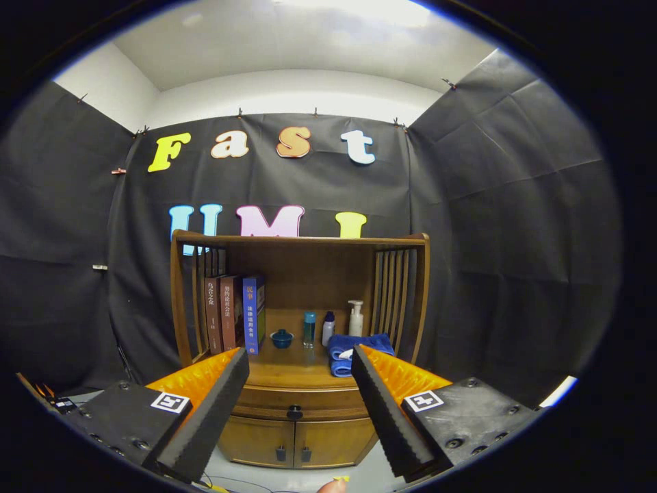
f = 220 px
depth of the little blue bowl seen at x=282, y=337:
61.6 centimeters.
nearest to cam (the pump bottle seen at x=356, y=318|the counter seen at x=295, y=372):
The counter.
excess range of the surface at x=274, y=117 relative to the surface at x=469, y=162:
40.5 centimeters.
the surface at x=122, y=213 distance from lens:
93.1 centimeters.
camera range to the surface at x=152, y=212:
98.2 centimeters.
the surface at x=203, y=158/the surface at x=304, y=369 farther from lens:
The surface at x=203, y=158.
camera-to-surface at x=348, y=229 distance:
112.6 centimeters.
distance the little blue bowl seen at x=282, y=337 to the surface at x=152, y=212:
109.0 centimeters.
